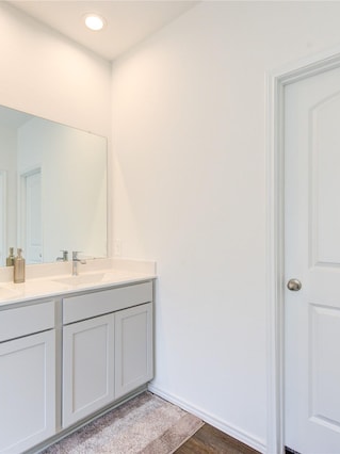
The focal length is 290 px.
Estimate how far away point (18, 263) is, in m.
1.904
